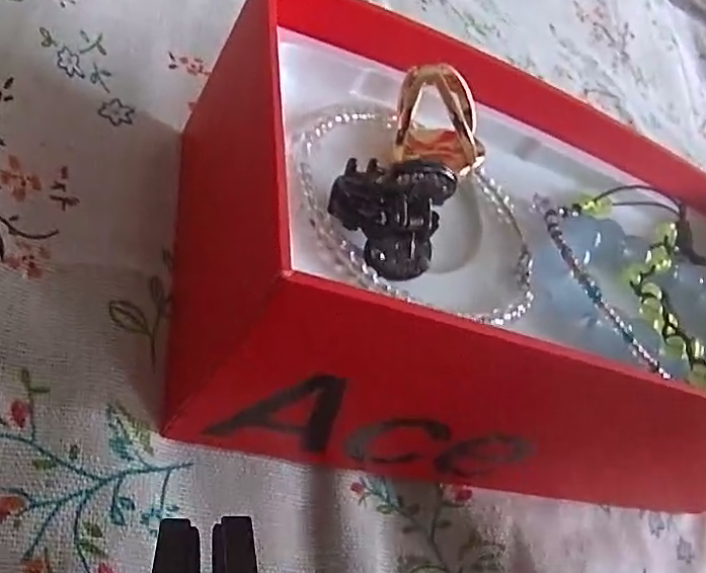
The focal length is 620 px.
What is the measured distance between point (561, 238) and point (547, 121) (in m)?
0.044

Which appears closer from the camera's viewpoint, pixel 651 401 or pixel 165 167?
pixel 651 401

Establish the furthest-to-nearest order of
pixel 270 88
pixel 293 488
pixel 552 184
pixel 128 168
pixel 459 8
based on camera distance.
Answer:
1. pixel 459 8
2. pixel 552 184
3. pixel 128 168
4. pixel 293 488
5. pixel 270 88

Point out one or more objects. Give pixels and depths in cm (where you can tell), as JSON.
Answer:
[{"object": "red box", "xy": [416, 409], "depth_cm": 13.9}, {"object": "gold ring", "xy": [433, 126]}]

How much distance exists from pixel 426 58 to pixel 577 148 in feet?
0.191

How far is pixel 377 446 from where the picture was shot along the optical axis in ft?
0.500

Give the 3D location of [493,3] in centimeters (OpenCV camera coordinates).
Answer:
(8.5, -16.1, 40.3)

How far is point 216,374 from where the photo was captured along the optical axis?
4.90 inches

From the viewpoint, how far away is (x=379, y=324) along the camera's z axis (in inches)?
4.55

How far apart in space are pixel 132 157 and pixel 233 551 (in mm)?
109

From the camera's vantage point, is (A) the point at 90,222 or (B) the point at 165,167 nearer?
(A) the point at 90,222

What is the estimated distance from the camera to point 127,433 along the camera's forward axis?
13.7 centimetres

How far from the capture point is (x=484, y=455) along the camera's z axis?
0.160 metres

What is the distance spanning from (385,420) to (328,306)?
0.039 m

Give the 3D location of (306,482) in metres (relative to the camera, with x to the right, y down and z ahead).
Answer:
(-0.009, 0.042, 0.156)

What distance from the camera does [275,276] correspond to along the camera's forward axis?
0.353ft

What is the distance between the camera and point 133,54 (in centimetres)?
19.6

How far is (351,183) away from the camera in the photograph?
5.82 inches
